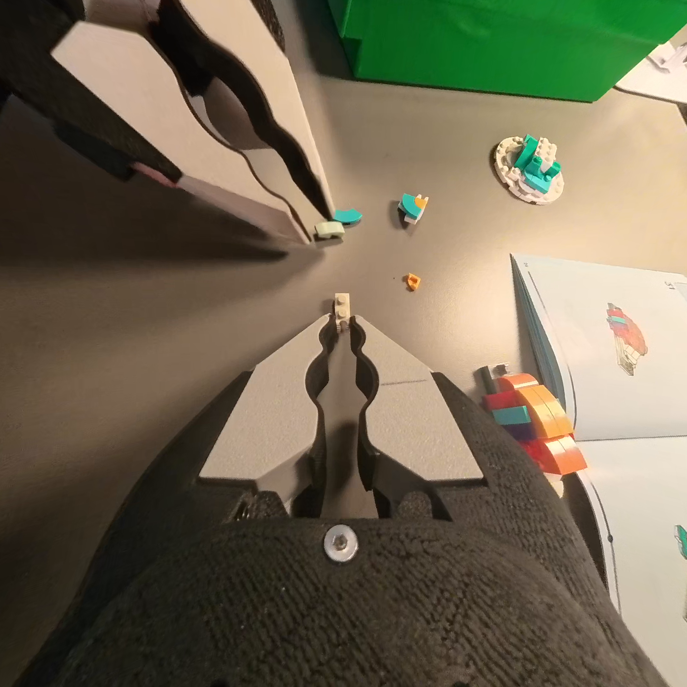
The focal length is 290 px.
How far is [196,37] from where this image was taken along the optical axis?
10.1cm

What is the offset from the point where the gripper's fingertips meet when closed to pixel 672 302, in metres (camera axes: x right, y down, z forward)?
(0.250, -0.018, 0.065)

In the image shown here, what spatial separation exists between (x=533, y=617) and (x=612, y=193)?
344 millimetres

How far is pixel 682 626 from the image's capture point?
0.144 m

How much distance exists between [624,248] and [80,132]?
1.130 ft

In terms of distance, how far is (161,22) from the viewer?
105mm

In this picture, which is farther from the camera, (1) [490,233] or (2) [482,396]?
(1) [490,233]

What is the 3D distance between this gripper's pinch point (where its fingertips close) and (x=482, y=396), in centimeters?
9.1

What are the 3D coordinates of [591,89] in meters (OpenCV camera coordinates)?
(0.234, -0.240, 0.272)

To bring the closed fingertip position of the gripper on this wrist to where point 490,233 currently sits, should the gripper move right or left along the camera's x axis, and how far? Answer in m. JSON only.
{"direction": "right", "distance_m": 0.105}

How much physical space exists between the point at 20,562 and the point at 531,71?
0.433 m

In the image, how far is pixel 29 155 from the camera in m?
0.146

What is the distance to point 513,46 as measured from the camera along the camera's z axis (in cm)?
21.9

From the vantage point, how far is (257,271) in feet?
0.511

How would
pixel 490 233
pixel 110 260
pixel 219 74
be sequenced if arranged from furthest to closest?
pixel 490 233
pixel 110 260
pixel 219 74

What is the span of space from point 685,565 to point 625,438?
63 mm

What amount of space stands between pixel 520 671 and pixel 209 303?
15.4cm

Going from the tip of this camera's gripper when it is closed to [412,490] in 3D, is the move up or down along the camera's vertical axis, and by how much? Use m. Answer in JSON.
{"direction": "down", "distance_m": 0.047}

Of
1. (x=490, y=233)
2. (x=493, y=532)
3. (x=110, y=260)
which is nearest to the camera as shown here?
(x=493, y=532)

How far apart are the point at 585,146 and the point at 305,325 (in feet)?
1.049

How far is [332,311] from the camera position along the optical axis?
15.9cm

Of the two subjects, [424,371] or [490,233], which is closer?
[424,371]

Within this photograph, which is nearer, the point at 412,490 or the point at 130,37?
the point at 412,490

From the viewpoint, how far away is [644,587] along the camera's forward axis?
0.143 m

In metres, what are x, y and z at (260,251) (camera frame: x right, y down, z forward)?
(-0.046, -0.051, 0.160)

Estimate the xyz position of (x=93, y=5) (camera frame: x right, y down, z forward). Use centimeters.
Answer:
(-8.3, -11.2, 9.5)

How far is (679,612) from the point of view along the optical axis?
145mm
